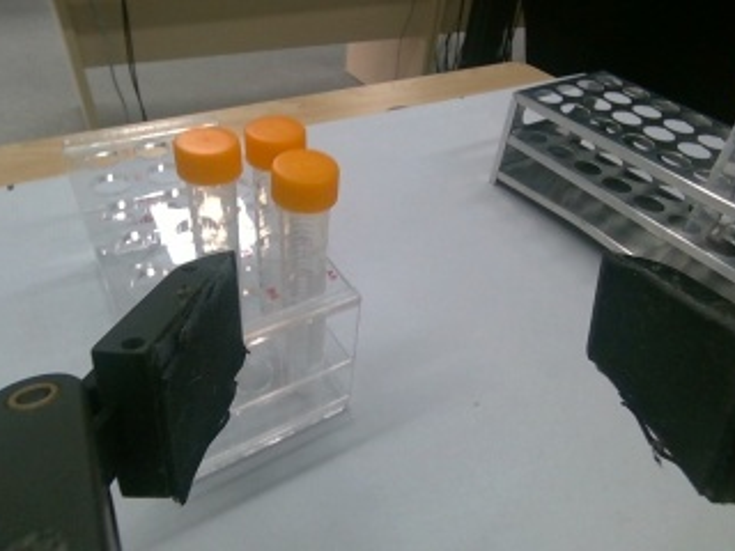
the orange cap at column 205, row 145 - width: 2.0cm
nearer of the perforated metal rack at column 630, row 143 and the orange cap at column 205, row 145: The orange cap
